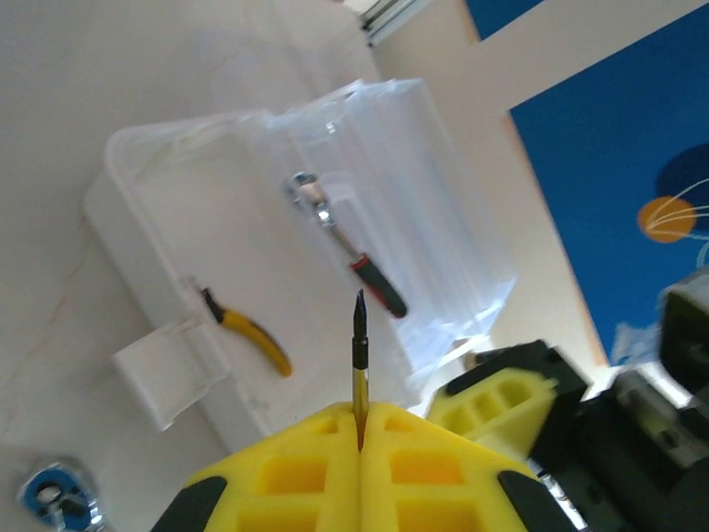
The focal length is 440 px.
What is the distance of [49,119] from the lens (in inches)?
11.15

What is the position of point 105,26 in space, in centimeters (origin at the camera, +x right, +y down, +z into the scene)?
(-19.3, -18.5, 33.3)

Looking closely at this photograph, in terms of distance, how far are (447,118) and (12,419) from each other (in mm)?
656

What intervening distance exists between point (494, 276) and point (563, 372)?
294 mm

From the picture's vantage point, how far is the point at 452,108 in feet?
2.26

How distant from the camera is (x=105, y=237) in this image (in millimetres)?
277

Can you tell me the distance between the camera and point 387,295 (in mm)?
352

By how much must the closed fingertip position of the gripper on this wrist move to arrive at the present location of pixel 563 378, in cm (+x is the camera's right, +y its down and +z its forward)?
(7.3, 0.6, 6.2)

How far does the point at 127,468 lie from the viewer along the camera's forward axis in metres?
0.26

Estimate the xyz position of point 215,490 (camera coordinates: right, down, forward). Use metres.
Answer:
(-0.019, 0.031, 0.060)

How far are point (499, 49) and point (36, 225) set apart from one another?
0.62 meters

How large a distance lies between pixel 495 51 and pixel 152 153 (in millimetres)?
548

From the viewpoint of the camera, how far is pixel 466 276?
430 millimetres

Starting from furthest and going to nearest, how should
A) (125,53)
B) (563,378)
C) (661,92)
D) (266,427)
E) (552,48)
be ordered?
(552,48) > (661,92) > (125,53) > (266,427) > (563,378)

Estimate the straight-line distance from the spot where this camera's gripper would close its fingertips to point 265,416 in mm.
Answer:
184

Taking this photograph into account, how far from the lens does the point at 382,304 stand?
357 millimetres

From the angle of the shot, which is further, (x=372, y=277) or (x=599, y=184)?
(x=599, y=184)

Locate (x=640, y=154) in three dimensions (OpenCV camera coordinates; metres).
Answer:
(0.377, -0.146, 0.570)

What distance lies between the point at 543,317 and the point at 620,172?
0.789ft

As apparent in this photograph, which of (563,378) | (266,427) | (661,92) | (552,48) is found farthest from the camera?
(552,48)

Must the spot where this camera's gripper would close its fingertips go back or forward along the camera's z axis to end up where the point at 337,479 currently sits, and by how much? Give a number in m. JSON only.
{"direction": "back", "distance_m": 0.030}

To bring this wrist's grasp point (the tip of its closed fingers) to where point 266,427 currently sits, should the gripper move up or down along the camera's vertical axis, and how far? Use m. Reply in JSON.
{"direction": "down", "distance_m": 0.062}

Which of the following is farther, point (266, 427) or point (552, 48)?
point (552, 48)

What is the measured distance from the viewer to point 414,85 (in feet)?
1.36

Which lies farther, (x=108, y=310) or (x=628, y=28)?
(x=628, y=28)

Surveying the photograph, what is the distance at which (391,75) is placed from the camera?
73.2 centimetres

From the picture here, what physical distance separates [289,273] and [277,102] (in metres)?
0.19
